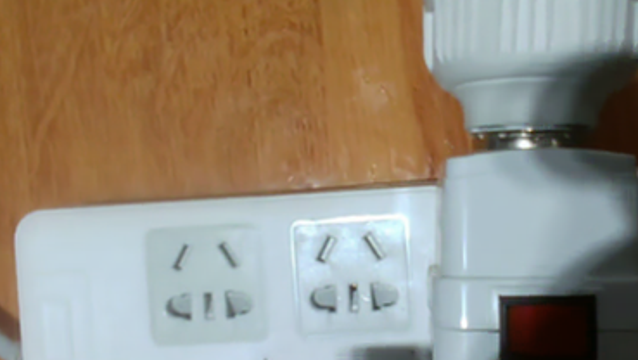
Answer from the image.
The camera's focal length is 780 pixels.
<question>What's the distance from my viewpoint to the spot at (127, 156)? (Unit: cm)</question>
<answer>26.4</answer>
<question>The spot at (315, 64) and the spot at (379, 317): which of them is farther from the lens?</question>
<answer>spot at (315, 64)</answer>
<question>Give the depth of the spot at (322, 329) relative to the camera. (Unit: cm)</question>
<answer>21.9</answer>
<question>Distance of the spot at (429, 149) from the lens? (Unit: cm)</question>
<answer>24.7</answer>
